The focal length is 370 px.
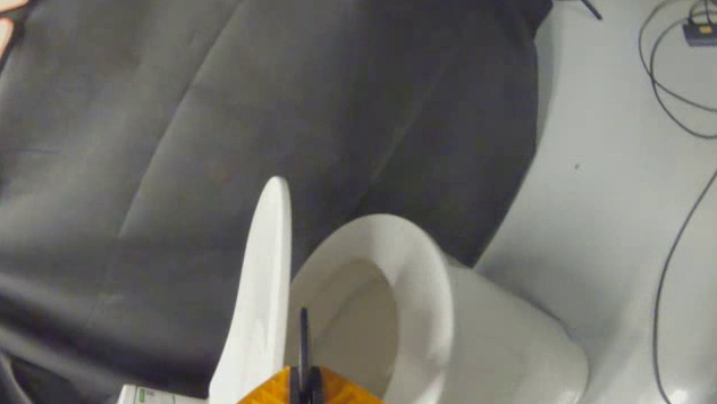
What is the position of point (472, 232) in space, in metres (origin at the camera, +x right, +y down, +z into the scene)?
(0.207, 0.061, 0.637)

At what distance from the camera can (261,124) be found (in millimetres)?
505

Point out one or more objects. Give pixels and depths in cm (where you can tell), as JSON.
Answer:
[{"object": "pale floor", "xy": [591, 167], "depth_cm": 45.6}, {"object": "toilet bowl", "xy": [465, 337]}, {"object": "toilet lid", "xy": [260, 303]}]

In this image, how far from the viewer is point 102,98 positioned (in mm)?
428

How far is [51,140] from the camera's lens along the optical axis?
0.424 m

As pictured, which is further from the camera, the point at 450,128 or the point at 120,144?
the point at 450,128

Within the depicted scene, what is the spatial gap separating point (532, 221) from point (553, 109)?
24.9 cm

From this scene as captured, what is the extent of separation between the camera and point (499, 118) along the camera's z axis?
23.91 inches

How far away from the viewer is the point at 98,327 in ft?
1.706

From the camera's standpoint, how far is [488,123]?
23.69 inches

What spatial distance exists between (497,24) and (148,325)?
919 mm

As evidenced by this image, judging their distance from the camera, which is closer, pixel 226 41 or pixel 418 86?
pixel 226 41

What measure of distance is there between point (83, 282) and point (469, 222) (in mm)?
703

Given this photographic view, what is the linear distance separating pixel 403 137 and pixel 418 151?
0.035 m

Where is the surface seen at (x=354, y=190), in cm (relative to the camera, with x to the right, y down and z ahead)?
(-0.6, -2.1, 57.0)

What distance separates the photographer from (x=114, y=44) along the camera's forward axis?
40.5cm

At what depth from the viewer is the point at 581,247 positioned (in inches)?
16.53
